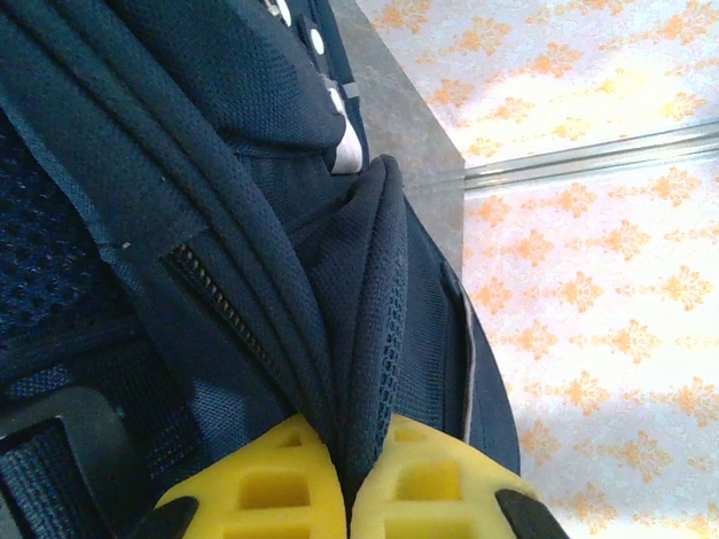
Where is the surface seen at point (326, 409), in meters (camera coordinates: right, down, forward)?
(-0.006, 0.024, 0.076)

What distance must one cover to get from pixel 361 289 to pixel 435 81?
0.546 metres

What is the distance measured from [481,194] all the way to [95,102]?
0.741 m

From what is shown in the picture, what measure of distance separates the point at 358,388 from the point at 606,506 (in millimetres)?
640

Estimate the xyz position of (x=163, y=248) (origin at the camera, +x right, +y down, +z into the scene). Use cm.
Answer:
(-3.7, -0.4, 8.5)

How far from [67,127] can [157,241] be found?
0.083 feet

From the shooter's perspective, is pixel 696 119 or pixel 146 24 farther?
pixel 696 119

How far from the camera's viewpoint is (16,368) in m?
0.082

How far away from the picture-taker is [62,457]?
82mm

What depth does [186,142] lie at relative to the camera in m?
0.079

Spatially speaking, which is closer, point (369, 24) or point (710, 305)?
point (369, 24)

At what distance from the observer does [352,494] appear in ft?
0.212

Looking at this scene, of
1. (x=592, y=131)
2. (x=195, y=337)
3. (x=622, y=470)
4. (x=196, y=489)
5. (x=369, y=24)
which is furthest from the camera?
(x=592, y=131)

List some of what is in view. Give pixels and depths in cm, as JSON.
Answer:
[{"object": "zip", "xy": [231, 313], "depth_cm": 8.6}]

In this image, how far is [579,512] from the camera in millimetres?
572

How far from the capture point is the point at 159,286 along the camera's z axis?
0.090m

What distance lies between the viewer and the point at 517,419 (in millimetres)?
642

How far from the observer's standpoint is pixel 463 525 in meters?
0.058
